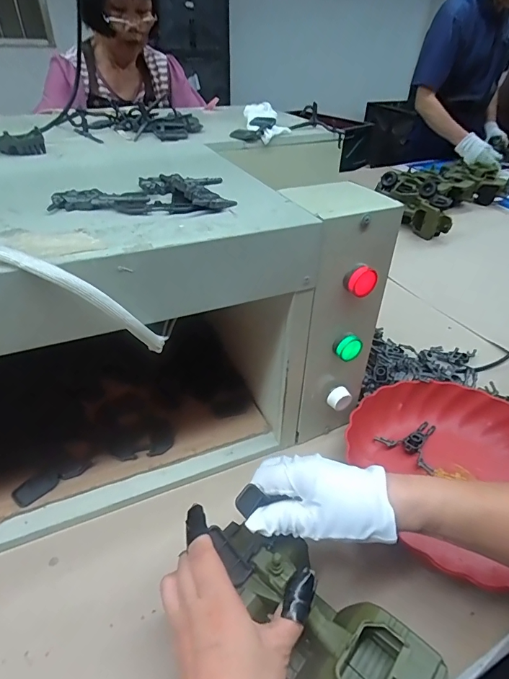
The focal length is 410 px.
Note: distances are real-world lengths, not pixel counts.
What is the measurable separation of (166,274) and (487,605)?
399 millimetres

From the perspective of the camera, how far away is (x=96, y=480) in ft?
1.397

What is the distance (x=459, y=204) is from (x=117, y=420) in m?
1.142

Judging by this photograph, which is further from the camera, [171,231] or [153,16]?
[153,16]

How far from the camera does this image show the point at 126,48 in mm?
1107

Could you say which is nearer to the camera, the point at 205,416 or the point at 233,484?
the point at 233,484

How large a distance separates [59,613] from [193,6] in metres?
2.881

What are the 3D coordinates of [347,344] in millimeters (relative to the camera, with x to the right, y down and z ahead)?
(94, 5, 408)

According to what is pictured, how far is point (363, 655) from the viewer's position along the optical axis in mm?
291

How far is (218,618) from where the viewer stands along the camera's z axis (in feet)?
0.837

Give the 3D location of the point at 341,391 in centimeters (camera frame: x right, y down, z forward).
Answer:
(9.6, 5.8, 44.9)

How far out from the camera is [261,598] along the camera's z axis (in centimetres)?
29.7

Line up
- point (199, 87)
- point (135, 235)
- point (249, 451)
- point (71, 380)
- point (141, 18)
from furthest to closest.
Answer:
point (199, 87) → point (141, 18) → point (71, 380) → point (249, 451) → point (135, 235)

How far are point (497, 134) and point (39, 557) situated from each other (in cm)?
199.4

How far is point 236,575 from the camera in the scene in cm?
30.1

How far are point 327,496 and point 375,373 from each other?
284mm

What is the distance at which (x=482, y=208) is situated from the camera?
1190 millimetres

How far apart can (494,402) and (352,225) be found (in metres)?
0.321

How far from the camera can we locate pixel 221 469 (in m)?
0.448

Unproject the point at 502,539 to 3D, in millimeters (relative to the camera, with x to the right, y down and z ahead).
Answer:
(178, 144, 291)

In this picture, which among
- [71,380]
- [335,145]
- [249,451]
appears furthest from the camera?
[335,145]

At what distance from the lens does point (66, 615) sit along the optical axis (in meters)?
0.341

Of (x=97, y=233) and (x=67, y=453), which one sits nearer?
(x=97, y=233)
